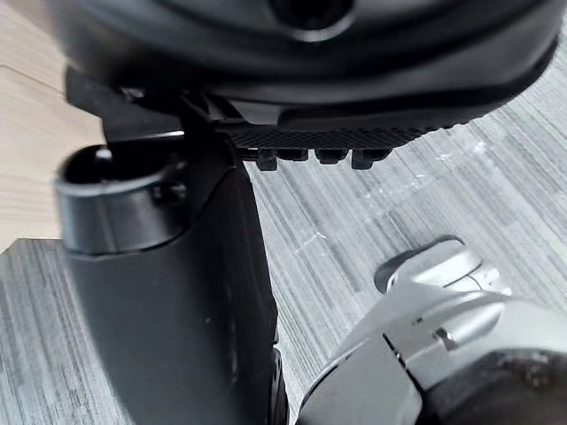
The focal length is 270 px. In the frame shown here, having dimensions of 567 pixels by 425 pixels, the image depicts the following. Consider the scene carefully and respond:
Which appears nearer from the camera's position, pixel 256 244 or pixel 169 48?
pixel 169 48

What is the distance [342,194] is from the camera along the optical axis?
0.541m

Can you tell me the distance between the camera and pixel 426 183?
493 millimetres

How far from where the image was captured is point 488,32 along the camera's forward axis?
0.154 feet

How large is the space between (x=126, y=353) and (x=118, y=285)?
0.016 meters

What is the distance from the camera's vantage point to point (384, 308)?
14.0cm

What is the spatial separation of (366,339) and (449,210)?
450 millimetres

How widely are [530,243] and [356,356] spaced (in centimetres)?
49.9

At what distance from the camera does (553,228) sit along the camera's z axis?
1.392ft

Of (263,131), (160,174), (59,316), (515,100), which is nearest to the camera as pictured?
(160,174)

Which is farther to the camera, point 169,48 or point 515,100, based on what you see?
point 515,100

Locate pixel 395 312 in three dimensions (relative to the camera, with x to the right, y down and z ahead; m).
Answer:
(0.051, 0.046, 0.128)

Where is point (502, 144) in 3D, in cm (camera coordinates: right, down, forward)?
(37.3, -12.7, 46.1)

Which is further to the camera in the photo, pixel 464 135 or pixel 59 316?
pixel 59 316

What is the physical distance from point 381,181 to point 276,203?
0.727 ft

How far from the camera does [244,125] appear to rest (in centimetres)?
6.6

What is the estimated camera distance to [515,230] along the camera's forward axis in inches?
17.37

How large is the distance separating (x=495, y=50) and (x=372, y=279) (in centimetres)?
49.5

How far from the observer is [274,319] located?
0.096 m

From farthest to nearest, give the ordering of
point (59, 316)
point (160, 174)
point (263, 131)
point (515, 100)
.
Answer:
1. point (59, 316)
2. point (515, 100)
3. point (263, 131)
4. point (160, 174)

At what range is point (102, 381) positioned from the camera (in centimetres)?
67.9

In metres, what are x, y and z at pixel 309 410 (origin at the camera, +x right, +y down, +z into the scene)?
(0.007, 0.064, 0.087)

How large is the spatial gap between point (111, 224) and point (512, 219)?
1.871 ft
